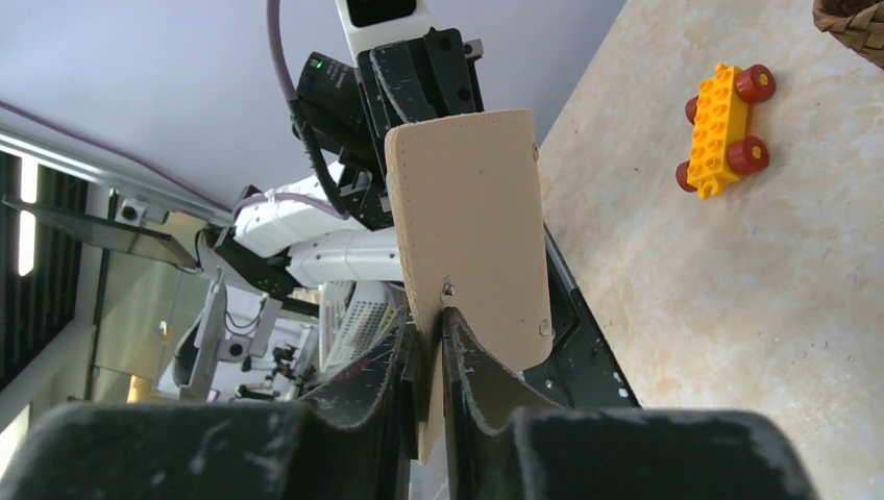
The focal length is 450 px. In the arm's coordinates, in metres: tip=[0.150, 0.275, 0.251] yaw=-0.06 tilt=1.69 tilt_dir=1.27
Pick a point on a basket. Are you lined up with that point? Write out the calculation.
Basket: at (863, 41)
Where the gripper would land if lowered vertically: right of the image
Error right in the image ≈ 0.157 m, after correcting for the viewing angle (in raw pixels, the point is left of the landing spot)
Error up in the image ≈ 0.142 m
Image right, in the arm's axes = (cos(yaw), sin(yaw)) = (cos(-0.06), sin(-0.06)) = (0.998, -0.060)
Image up, in the arm's axes = (-sin(yaw), cos(yaw)) = (0.060, 0.998)
Move = error right · image right + error up · image up = 0.157 · (0.998, -0.060) + 0.142 · (0.060, 0.998) = (0.165, 0.132) m
New position = tip + move = (0.150, 0.275) + (0.165, 0.132) = (0.315, 0.407) m
Length of the move = √(0.165² + 0.132²) = 0.211 m
Lined up (within 0.02 m)? 0.211 ≥ 0.02, so no
